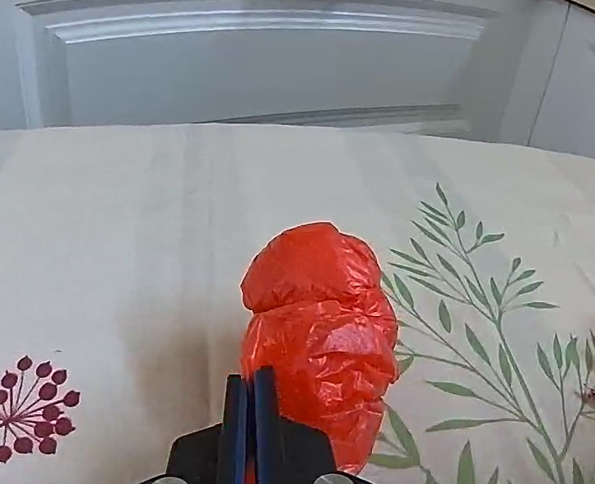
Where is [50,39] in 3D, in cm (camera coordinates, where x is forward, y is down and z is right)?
(43.6, -20.7, -24.3)

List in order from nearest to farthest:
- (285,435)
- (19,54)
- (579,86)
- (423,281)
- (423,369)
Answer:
(285,435) < (423,369) < (423,281) < (19,54) < (579,86)

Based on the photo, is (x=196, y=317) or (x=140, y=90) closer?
(x=196, y=317)

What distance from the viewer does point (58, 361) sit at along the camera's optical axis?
16.9cm

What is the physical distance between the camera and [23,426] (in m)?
0.144

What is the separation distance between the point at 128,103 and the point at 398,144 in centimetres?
31.4

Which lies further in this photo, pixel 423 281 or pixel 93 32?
pixel 93 32

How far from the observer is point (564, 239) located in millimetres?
287

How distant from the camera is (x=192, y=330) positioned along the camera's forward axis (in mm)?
192

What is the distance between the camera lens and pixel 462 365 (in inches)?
7.70

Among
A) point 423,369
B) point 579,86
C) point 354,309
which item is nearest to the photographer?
point 354,309

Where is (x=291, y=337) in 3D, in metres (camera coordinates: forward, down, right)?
(0.130, 0.025, -0.001)

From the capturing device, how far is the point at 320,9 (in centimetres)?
55.7

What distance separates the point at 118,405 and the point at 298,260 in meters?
0.080

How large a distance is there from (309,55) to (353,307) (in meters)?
0.509

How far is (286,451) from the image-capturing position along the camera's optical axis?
0.092 m

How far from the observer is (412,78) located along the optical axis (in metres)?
0.686

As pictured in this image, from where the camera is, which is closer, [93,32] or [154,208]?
[154,208]

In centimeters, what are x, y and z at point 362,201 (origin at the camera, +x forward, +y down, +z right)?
(28.4, -2.3, 3.7)

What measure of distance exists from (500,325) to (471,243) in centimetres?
6.2

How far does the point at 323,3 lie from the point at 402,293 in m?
0.449

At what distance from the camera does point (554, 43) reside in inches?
27.63

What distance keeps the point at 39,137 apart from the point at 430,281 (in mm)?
264
